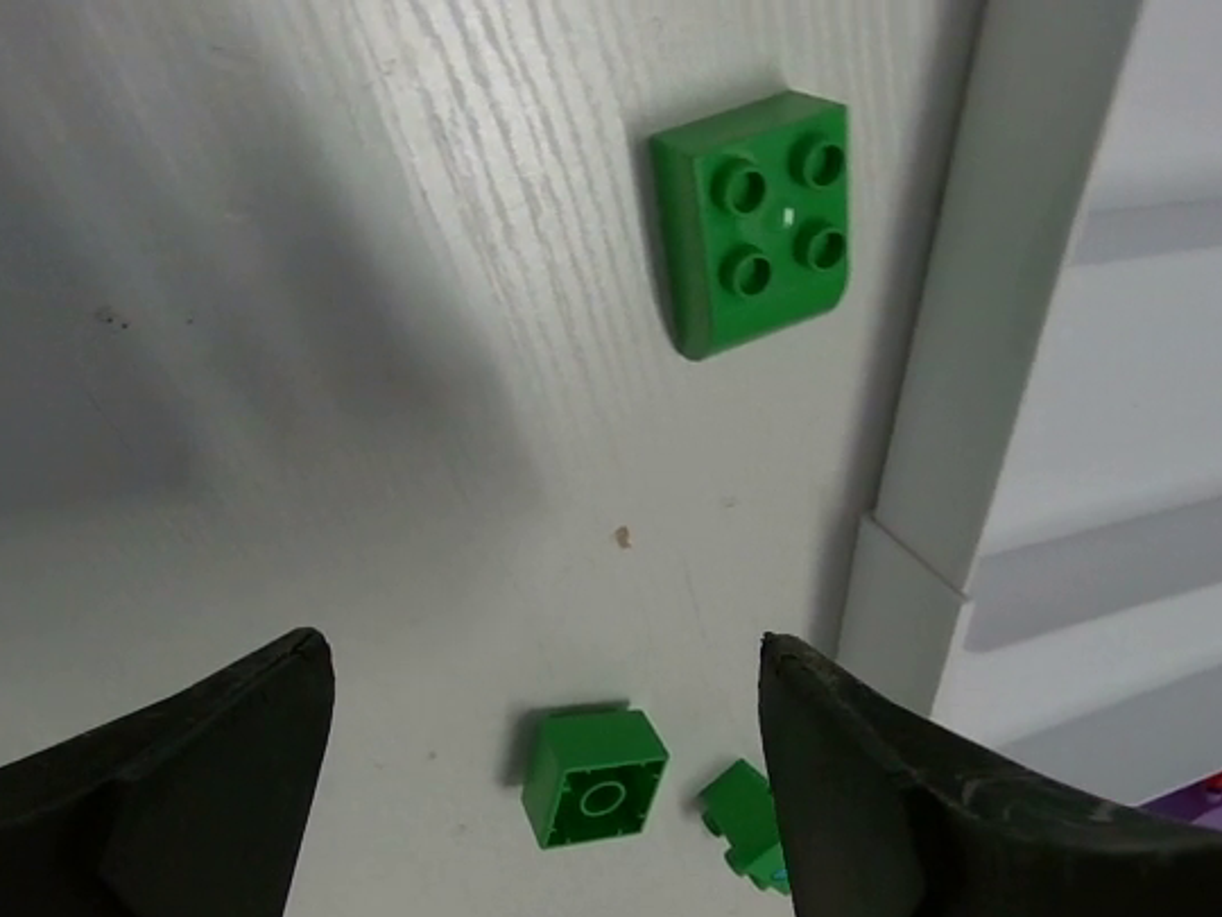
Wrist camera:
**Does the green square brick at (754, 175) surpass 8 centimetres in width? Write 1 for yes and 0 for no.**
0

**Say the depth of the green square brick at (754, 175). Give it in centimeters.**
15.8 centimetres

